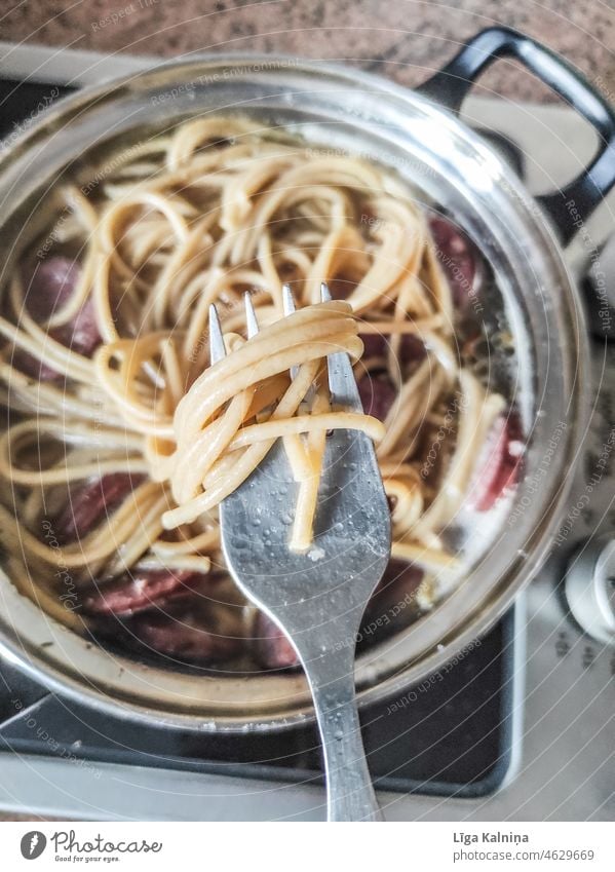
Can you estimate how far the fork at x=320, y=572 is from the fork tine at x=341, y=373? Answer in millimetres. A rough figure will do. Just the number.
Answer: 31
Answer this for the image: the spot at x=255, y=23 closer to the camera than the fork handle at x=344, y=755? Yes or no?
Answer: No
Estimate the distance between the camera and the fork at x=320, y=572. Answer in millimetres. A rough figure will do. Just the number.
Answer: 158
